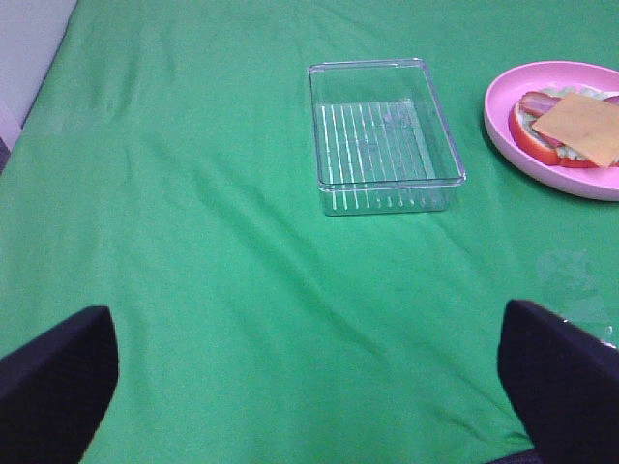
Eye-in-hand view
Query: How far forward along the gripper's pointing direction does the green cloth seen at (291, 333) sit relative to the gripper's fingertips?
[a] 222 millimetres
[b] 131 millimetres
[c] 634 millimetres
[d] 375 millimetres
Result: a
